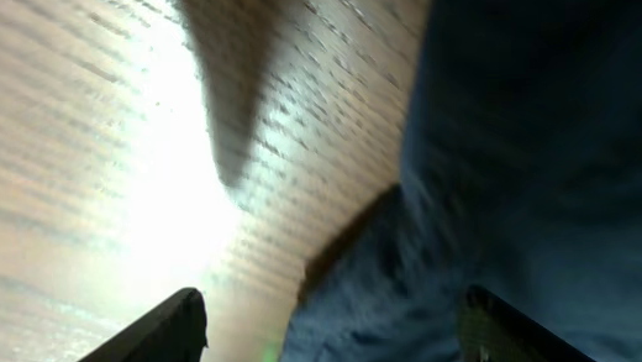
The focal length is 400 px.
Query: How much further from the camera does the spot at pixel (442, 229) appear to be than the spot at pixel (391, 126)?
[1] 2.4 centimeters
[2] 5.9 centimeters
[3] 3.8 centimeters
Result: 1
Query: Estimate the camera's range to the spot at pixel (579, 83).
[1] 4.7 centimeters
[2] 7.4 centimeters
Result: 2
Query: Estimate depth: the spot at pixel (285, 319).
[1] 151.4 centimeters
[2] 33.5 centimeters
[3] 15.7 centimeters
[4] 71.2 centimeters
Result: 3
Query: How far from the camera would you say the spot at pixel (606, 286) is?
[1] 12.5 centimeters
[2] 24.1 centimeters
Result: 1
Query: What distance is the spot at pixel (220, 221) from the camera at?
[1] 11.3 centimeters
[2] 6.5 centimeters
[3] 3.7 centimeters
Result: 1
